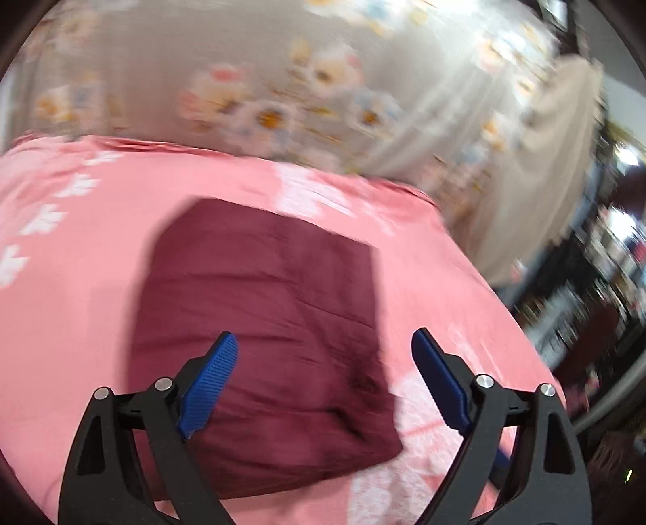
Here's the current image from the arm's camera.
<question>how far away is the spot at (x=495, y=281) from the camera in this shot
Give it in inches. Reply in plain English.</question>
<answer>37.4 in.</answer>
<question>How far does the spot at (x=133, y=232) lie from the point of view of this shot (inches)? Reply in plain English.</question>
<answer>Its depth is about 12.8 in.</answer>
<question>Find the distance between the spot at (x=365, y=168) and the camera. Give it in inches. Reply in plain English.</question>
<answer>Around 31.0 in.</answer>
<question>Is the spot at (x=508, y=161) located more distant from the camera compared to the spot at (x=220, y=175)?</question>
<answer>yes</answer>
